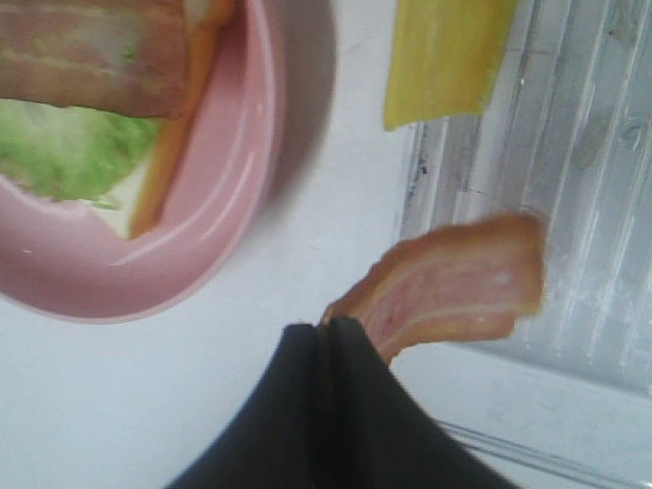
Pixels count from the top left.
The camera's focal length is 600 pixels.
What's the camera's distance to the cheese?
Answer: 15.4 cm
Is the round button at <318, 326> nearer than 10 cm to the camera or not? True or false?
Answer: not found
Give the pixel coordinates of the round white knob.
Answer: no round white knob in view
